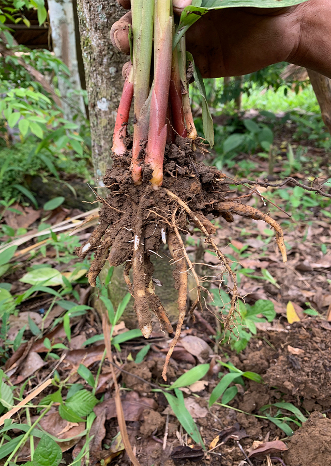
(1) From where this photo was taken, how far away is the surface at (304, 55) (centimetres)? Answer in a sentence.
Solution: Relative to the camera, the surface at (304, 55) sits at a depth of 48.1 cm.
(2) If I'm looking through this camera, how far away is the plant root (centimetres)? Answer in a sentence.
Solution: The distance between the lens and the plant root is 40.3 cm.
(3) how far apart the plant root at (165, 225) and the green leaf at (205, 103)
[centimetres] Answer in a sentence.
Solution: A string stretched from the plant root at (165, 225) to the green leaf at (205, 103) would measure 15.9 cm.
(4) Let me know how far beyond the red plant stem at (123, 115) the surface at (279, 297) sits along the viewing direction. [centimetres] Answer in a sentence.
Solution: The surface at (279, 297) is more remote from the camera than the red plant stem at (123, 115) by 22.9 cm.
